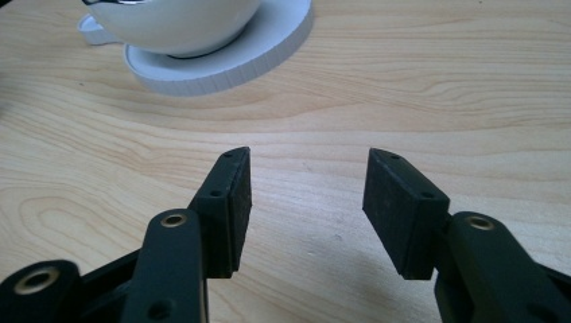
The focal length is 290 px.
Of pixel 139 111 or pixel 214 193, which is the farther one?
pixel 139 111

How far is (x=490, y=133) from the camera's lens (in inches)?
5.84

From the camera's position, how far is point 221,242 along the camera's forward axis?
3.00 inches

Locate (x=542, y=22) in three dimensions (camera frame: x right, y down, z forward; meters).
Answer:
(0.165, -0.090, 0.187)

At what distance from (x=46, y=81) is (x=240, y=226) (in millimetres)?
308

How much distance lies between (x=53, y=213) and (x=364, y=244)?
18.6 centimetres

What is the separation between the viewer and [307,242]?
0.447 ft

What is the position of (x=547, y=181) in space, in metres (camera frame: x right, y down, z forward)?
(0.117, 0.009, 0.129)

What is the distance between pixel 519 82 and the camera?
163 millimetres

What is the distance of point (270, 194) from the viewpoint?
155 millimetres

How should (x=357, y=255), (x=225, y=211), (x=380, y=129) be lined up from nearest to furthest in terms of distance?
(x=225, y=211) < (x=357, y=255) < (x=380, y=129)

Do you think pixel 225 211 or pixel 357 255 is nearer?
pixel 225 211

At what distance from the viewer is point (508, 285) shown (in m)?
0.050

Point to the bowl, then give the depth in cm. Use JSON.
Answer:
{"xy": [177, 23], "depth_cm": 17.6}

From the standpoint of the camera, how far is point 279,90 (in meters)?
0.201

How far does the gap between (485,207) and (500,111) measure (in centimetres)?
6.1

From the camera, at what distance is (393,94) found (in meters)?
0.178

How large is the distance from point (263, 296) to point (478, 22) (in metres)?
0.224
